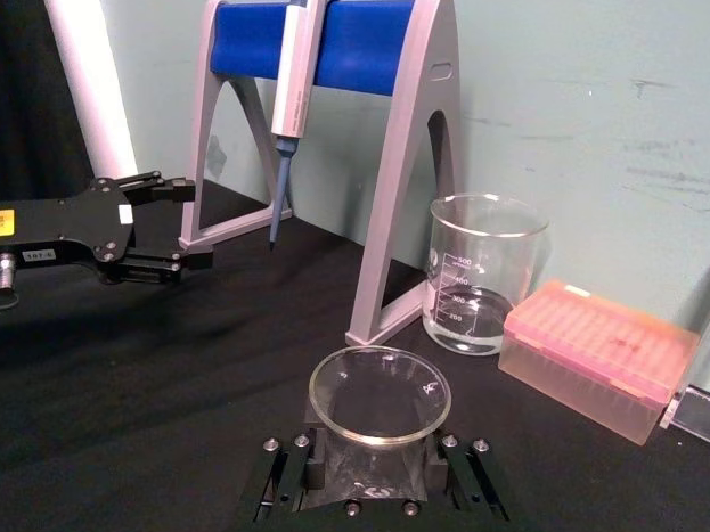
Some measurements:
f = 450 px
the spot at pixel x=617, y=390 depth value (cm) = 30.4
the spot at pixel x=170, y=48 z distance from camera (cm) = 73.8
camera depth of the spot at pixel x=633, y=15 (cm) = 30.6
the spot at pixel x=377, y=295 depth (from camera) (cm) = 36.9
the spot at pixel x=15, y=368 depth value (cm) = 35.7
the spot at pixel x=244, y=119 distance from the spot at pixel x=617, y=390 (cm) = 58.6
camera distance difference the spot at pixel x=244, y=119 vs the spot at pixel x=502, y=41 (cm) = 29.6
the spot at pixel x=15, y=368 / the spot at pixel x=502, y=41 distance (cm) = 48.0
